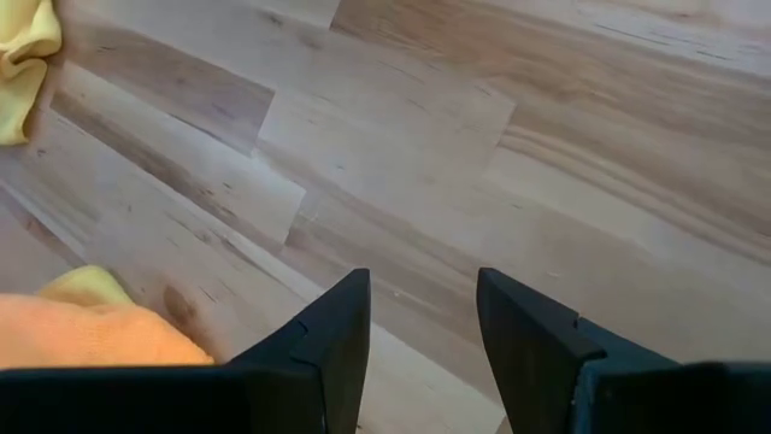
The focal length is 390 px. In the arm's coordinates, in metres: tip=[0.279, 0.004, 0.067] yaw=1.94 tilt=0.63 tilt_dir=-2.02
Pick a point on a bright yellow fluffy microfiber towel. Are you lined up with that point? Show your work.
Bright yellow fluffy microfiber towel: pixel (30, 30)
Going straight down, the gripper lands at: (492, 272)
Gap right in the image ≈ -0.367 m
Gap up in the image ≈ 0.189 m
Image right, in the arm's axes = (cos(yaw), sin(yaw)) = (cos(1.94), sin(1.94)) = (-0.361, 0.933)
Image up, in the arm's axes = (-sin(yaw), cos(yaw)) = (-0.933, -0.361)
Move = gap right × image right + gap up × image up = -0.367 × (-0.361, 0.933) + 0.189 × (-0.933, -0.361) = (-0.044, -0.411) m
New position = tip + move = (0.279, 0.004) + (-0.044, -0.411) = (0.235, -0.407) m
Distance to move = √((-0.044)² + (-0.411)²) = 0.413 m
Lined up (within 0.02 m)? 0.413 ≥ 0.02, so no
